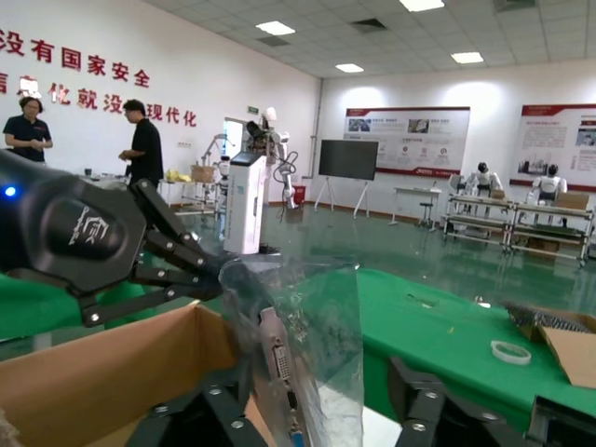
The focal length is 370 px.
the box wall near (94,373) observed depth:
0.44 m
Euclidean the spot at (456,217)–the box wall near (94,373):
6.48 m
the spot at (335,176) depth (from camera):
7.66 m
